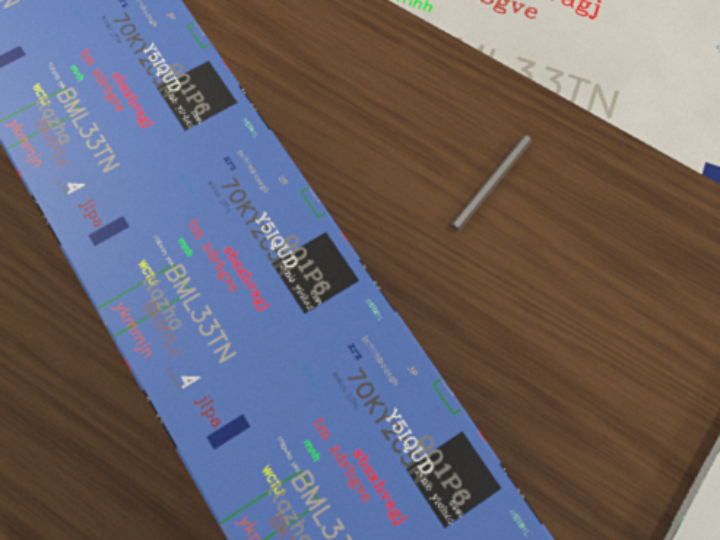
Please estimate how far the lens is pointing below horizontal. About 71 deg.
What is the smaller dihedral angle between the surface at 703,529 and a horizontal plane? About 0 deg.
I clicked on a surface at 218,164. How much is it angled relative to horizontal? About 0 deg.
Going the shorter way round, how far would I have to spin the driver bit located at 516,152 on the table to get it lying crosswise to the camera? About 52 deg.
